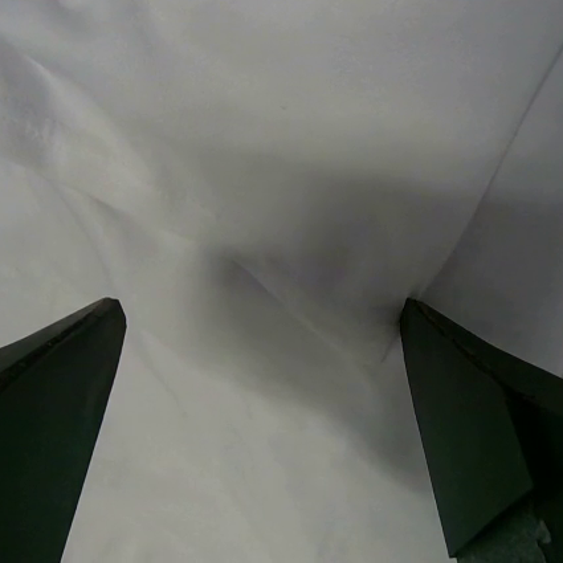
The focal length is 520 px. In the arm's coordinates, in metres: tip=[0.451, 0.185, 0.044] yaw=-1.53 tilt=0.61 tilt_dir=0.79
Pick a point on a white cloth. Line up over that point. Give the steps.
White cloth: pixel (264, 145)
Going straight down, the gripper lands at: (303, 267)
Gap right in the image: about -0.013 m
Gap up in the image: about 0.041 m
Image right, in the arm's axes = (cos(yaw), sin(yaw)) = (cos(-1.53), sin(-1.53)) = (0.041, -0.999)
Image up, in the arm's axes = (-sin(yaw), cos(yaw)) = (0.999, 0.041)
Move = gap right * image right + gap up * image up = -0.013 * (0.041, -0.999) + 0.041 * (0.999, 0.041) = (0.040, 0.015) m
Goal = tip + move = (0.451, 0.185) + (0.040, 0.015) = (0.491, 0.200) m
Length of the move = sqrt(0.040^2 + 0.015^2) = 0.043 m
Already lined up (within 0.02 m)? 0.043 >= 0.02, so no
